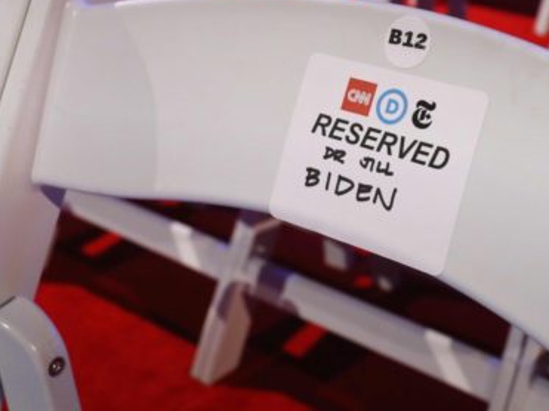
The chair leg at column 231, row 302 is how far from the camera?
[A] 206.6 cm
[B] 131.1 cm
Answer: [A] 206.6 cm
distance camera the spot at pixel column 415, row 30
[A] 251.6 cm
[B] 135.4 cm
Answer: [B] 135.4 cm
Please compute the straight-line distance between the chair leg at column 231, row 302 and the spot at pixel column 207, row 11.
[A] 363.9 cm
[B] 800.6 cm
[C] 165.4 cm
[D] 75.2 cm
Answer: [D] 75.2 cm
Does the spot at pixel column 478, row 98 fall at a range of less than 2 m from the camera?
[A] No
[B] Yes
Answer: [B] Yes
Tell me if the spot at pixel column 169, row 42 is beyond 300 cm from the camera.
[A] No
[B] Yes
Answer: [A] No
